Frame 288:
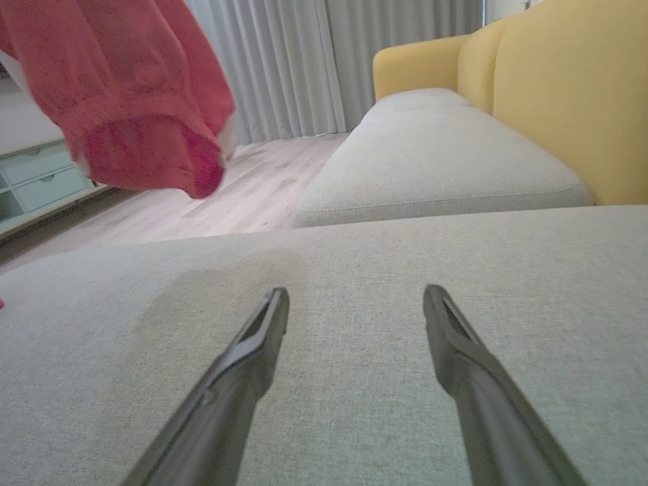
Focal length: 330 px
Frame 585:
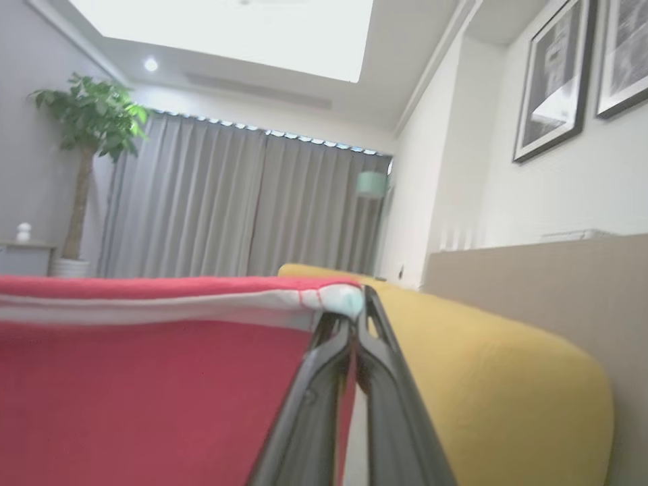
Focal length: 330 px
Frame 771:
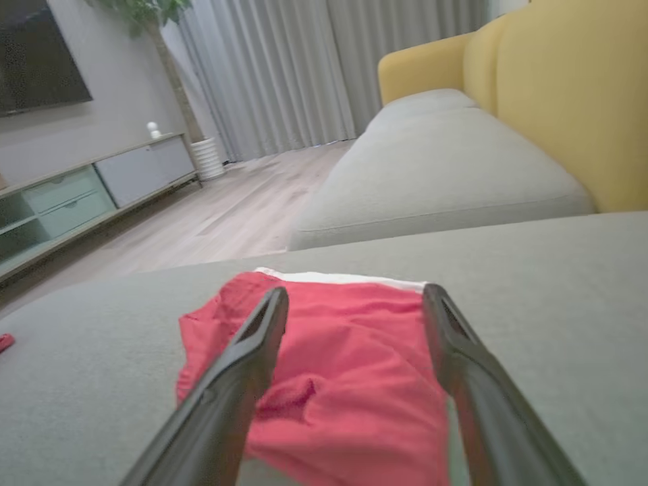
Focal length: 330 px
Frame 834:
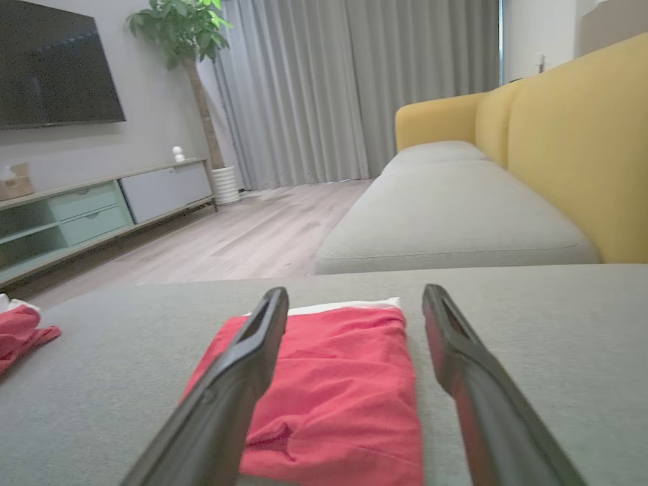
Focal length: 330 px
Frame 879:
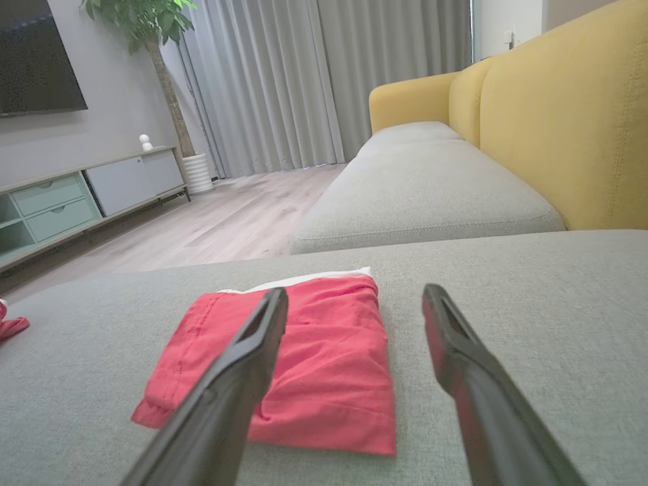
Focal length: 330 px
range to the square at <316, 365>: 21 centimetres
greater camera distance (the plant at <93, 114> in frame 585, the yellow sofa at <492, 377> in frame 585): the plant
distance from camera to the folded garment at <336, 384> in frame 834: 22 centimetres
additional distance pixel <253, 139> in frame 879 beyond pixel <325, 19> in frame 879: 58 centimetres
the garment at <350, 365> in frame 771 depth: 18 centimetres
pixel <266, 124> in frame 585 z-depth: 385 centimetres
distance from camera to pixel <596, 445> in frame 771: 15 centimetres
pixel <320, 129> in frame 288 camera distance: 368 centimetres
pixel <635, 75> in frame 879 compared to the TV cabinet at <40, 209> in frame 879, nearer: pixel <635, 75> in frame 879
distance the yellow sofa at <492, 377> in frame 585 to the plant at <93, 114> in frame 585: 345 centimetres
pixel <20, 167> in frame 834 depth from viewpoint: 193 centimetres
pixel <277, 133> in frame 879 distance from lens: 384 centimetres
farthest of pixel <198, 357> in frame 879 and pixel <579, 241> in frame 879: pixel <579, 241> in frame 879
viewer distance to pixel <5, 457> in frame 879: 24 centimetres
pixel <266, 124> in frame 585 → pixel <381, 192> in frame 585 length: 154 centimetres
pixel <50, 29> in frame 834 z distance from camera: 222 centimetres
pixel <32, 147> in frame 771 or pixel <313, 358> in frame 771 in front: pixel <313, 358> in frame 771
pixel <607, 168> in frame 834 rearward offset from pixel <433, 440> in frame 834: 36 centimetres
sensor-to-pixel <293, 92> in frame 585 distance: 352 centimetres
